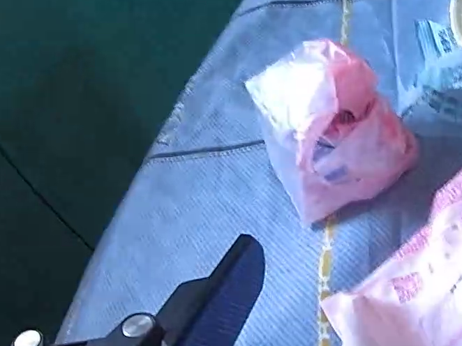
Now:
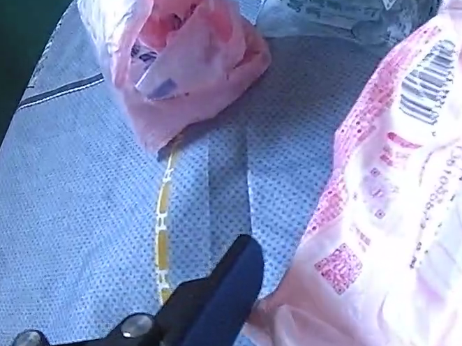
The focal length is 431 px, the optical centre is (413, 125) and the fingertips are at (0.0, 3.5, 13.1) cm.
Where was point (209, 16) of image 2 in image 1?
[383, 117]
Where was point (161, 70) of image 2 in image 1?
[338, 158]
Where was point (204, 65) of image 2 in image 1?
[373, 157]
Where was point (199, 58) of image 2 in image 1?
[370, 151]
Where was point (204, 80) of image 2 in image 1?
[372, 169]
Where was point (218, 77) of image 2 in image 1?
[383, 167]
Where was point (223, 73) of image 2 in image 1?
[387, 165]
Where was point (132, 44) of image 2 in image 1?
[318, 135]
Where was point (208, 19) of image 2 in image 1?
[381, 119]
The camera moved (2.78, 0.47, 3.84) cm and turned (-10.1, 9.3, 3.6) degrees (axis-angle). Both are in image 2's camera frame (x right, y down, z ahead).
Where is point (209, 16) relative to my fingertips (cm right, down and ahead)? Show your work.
In image 1: (383, 117)
Lens distortion: too large to triangulate
Depth by eye ≈ 13.3 cm
Right of the camera ≈ -7.0 cm
Down from the camera ≈ -3.8 cm
Offset = (right, down, depth) − fingertips = (-7.0, -3.8, 13.3) − (0.0, 3.5, 13.1) = (-7.0, -7.3, 0.2) cm
Between the fingers? no
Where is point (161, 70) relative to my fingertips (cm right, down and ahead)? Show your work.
In image 1: (338, 158)
Lens distortion: too large to triangulate
Depth by eye ≈ 12.7 cm
Right of the camera ≈ -8.5 cm
Down from the camera ≈ -1.9 cm
Offset = (right, down, depth) − fingertips = (-8.5, -1.9, 12.7) − (0.0, 3.5, 13.1) = (-8.5, -5.4, -0.4) cm
Between the fingers? no
